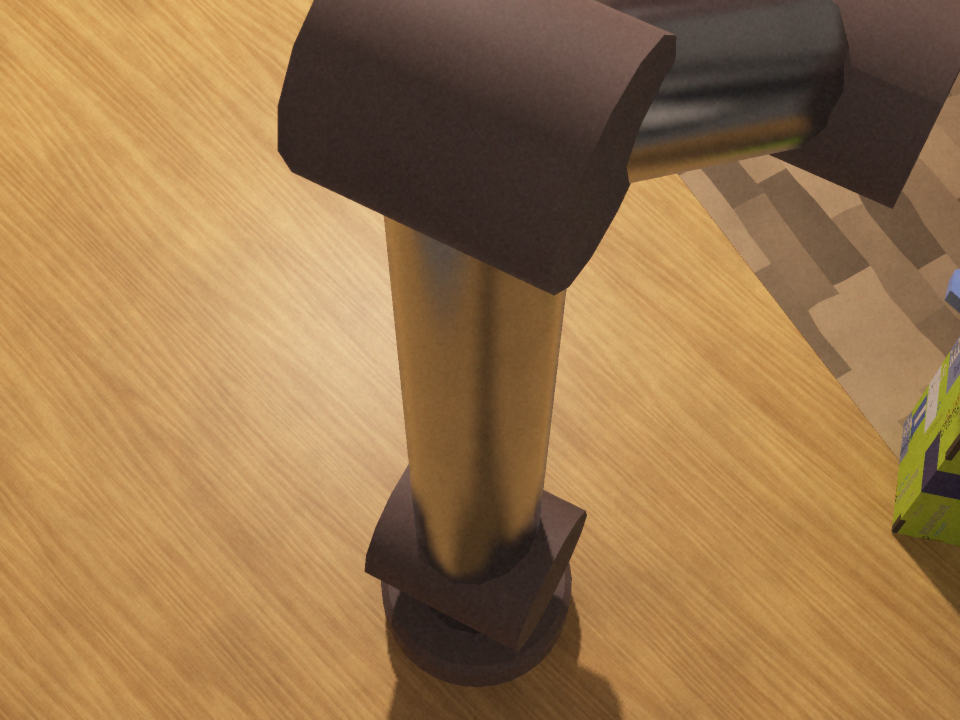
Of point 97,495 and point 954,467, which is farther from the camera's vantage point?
point 97,495

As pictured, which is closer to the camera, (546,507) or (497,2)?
(497,2)

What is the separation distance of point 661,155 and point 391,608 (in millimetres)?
453

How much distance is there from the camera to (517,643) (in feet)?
2.598

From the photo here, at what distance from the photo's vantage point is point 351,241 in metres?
1.005

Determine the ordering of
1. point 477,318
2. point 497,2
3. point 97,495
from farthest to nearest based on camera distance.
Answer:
1. point 97,495
2. point 477,318
3. point 497,2

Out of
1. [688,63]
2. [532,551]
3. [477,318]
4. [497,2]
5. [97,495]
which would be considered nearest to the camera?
[497,2]

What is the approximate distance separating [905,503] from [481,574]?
274 millimetres

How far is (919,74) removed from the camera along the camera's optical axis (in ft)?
1.659

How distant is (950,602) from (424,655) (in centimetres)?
30.2

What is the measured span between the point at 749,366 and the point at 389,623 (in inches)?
10.69

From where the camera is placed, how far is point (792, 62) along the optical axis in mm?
495

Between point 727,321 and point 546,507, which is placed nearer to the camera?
point 546,507

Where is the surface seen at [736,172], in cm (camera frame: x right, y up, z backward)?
(16.5, 12.1, -102.6)

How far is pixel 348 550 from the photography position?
920mm

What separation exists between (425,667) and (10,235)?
0.386 meters

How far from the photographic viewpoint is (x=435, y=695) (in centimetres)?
88.5

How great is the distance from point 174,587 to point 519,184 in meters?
0.553

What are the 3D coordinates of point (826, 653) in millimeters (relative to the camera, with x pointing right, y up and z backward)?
(195, -165, -895)

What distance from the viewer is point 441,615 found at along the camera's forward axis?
857 millimetres

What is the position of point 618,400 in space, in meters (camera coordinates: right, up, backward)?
(0.083, -0.024, -0.960)

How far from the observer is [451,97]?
42.0cm

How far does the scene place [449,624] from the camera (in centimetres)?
86.0
